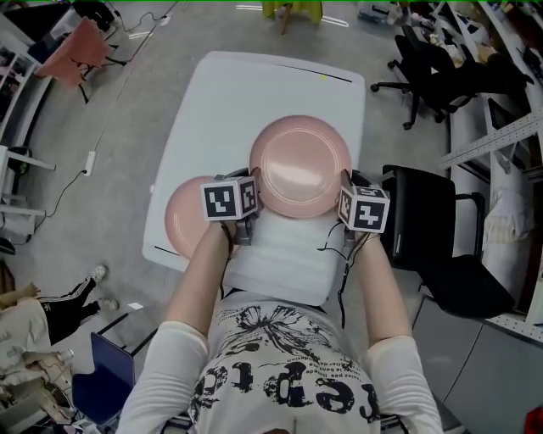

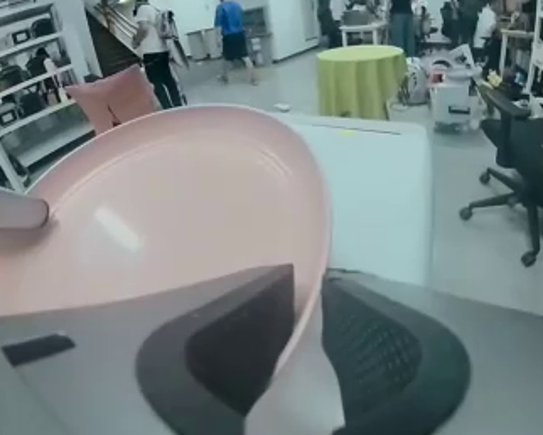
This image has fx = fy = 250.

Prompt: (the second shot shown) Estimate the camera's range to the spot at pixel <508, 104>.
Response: 69.3 centimeters

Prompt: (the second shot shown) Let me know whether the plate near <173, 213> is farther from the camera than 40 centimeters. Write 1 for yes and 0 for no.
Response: 0

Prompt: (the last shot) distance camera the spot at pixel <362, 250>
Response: 25.6 centimeters

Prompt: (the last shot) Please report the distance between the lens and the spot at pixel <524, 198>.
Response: 92.6 centimeters

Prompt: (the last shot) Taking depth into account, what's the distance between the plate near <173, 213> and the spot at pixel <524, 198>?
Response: 150.6 centimeters

